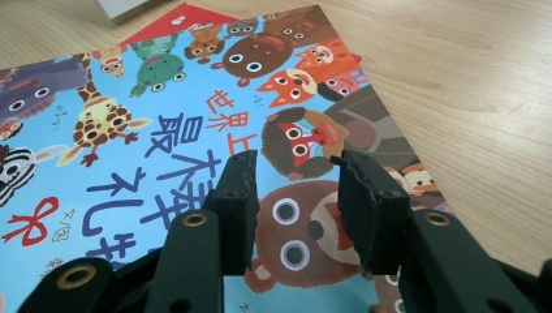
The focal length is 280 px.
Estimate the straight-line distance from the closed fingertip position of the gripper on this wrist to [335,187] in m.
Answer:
0.021

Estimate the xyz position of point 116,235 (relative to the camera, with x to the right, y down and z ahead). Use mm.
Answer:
(-67, 33, 119)

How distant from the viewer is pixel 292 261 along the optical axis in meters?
0.106

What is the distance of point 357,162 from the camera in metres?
0.085

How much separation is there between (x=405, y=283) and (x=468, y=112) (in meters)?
0.141

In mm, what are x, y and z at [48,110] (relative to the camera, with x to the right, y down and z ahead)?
(-138, -28, 171)

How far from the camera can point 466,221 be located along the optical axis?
0.425 feet

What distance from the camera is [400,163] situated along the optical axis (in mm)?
126

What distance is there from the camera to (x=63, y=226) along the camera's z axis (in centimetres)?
12.4

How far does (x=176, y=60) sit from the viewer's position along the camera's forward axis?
0.188 m

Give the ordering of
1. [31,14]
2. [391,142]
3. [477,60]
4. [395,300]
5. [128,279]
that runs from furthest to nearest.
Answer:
[31,14], [477,60], [391,142], [395,300], [128,279]

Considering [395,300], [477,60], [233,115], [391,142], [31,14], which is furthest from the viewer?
[31,14]

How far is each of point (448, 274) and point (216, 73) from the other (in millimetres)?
160

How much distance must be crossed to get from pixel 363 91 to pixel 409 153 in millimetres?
44

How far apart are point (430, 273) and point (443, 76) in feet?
0.564

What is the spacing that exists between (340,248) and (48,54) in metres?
0.295

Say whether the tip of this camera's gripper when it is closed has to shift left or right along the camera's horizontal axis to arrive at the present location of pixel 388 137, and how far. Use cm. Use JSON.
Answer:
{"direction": "right", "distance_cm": 4.5}

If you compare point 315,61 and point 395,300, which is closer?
point 395,300

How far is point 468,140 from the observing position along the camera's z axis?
0.155 m

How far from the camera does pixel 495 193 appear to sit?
0.136 m

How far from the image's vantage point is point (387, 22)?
22.8cm

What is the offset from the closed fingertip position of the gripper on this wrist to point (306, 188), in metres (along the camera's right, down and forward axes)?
(0.005, 0.007, 0.011)

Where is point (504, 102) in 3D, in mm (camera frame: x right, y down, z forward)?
(137, -32, 168)

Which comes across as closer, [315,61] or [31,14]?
[315,61]

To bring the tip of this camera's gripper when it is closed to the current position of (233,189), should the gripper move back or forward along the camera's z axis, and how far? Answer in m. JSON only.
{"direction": "back", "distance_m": 0.039}

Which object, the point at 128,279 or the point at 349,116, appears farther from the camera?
the point at 349,116

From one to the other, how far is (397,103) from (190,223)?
0.504ft
